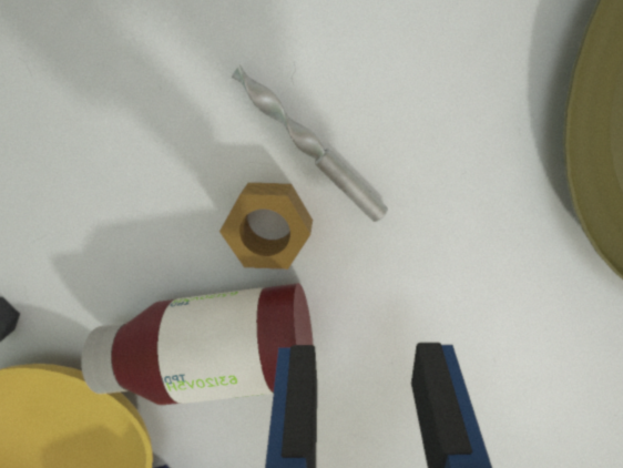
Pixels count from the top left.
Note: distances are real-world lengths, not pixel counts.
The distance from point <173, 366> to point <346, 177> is 10.1 cm.
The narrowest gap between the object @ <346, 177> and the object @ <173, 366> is 4.2 cm.
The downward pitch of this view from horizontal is 67°.
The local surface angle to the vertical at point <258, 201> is 89°.
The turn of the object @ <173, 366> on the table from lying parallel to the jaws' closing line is 8°.
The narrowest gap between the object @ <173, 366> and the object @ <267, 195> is 0.8 cm.
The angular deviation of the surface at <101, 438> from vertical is 90°.
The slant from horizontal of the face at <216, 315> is 67°.
